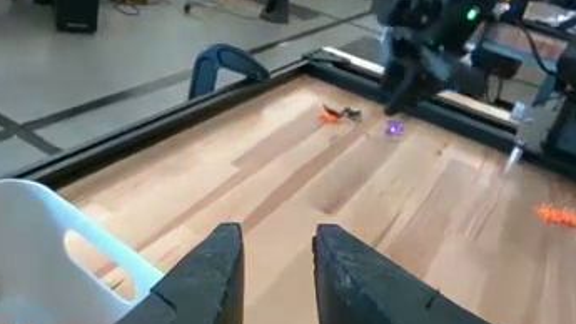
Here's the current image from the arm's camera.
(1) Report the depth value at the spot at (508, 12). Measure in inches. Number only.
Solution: 70.6
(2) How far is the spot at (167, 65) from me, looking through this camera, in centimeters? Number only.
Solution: 323.6
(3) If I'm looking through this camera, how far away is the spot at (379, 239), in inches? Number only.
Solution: 19.0
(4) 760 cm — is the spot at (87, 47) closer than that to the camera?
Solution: Yes
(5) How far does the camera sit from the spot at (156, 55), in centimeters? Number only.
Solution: 333.5
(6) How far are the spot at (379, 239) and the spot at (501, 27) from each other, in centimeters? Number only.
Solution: 148.7
